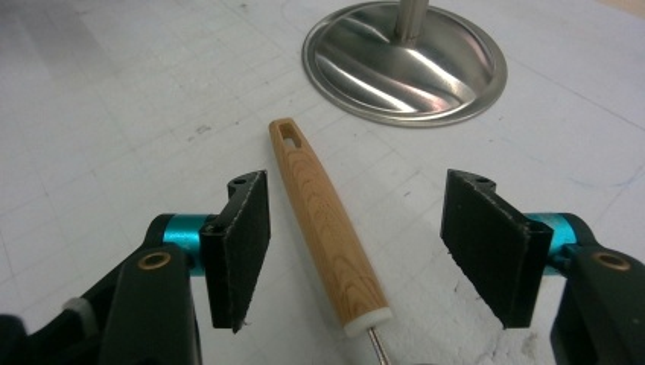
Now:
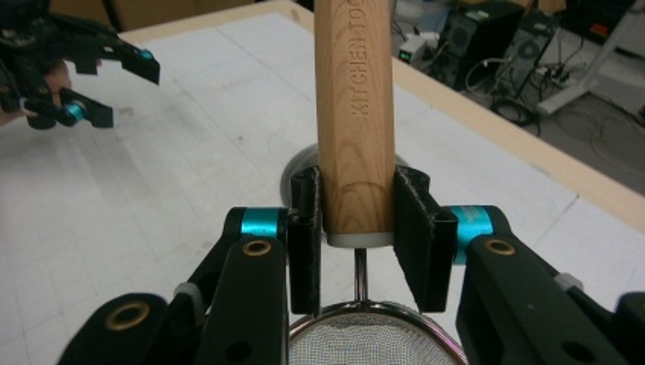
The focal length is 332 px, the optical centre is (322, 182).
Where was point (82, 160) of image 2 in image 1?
[30, 37]
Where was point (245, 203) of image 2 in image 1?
[254, 78]
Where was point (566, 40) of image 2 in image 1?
out of view
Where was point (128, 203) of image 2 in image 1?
[92, 83]
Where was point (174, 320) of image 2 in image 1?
on the gripper
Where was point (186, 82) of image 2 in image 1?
out of view
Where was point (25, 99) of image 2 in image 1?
out of view
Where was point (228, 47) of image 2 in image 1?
out of view
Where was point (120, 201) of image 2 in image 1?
[82, 82]
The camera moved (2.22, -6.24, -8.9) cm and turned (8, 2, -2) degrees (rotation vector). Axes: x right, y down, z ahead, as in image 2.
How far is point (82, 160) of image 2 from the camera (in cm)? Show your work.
Same point in image 1: (30, 37)
Lens distortion: small
Without the rotation = (30, 37) rotated by (-8, -2, 2) degrees = (29, 76)
Parallax in y = 76 - 160 = -84 px
Pixels from centre = 76 - 182 = -106 px
Depth = (focal length · move down - pixels from centre · move ahead) / parallax = (332 · (-6.24) - (-106) · (-8.9)) / (-84) = (-2071.68 - 943.4) / (-84) = -3015.08 / (-84) = 35.9 cm
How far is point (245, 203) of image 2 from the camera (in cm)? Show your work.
Same point in image 1: (254, 78)
Lens distortion: small
Without the rotation = (254, 78) rotated by (-8, -2, 2) degrees = (247, 124)
Parallax in y = 124 - 203 = -79 px
Pixels from centre = 124 - 182 = -58 px
Depth = (focal length · move down - pixels from centre · move ahead) / parallax = (332 · (-6.24) - (-58) · (-8.9)) / (-79) = (-2071.68 - 516.2) / (-79) = -2587.88 / (-79) = 32.8 cm
